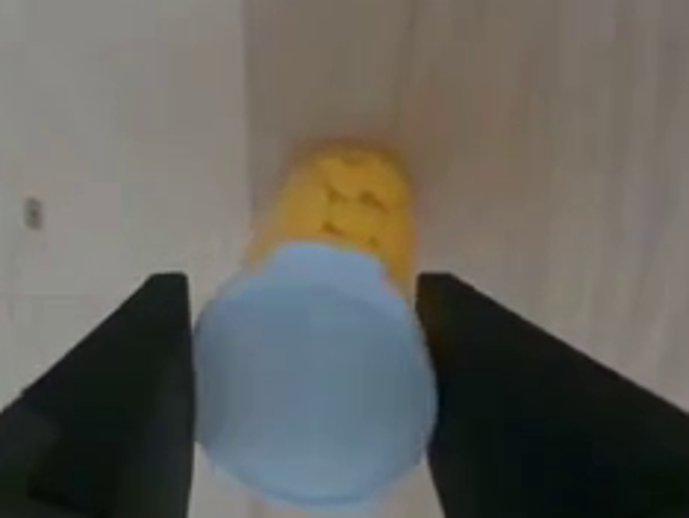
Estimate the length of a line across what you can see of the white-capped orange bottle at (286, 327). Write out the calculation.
Actual span ~ 2.2 cm
Edges: (196, 332), (420, 321)
Apparent span = sqrt((420 - 196)**2 + (332 - 321)**2) = 224 px
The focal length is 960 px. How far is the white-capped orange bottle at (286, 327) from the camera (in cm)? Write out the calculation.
Depth = focal length * actual span / apparent span = 960 * 2.2 / 224 = 9.4 cm
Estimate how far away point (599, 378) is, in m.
0.08
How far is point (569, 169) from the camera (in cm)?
14.6
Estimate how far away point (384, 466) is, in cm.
9.5
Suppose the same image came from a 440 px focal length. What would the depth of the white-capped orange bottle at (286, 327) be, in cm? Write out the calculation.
Depth = focal length * actual span / apparent span = 440 * 2.2 / 224 = 4.3 cm
